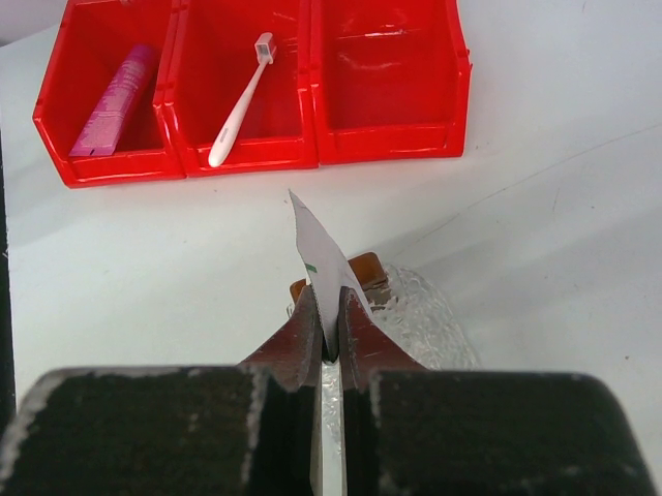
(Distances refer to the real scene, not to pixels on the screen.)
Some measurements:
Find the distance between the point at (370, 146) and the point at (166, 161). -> 18.1 cm
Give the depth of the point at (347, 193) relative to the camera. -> 36.4 cm
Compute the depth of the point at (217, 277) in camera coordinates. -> 35.4 cm
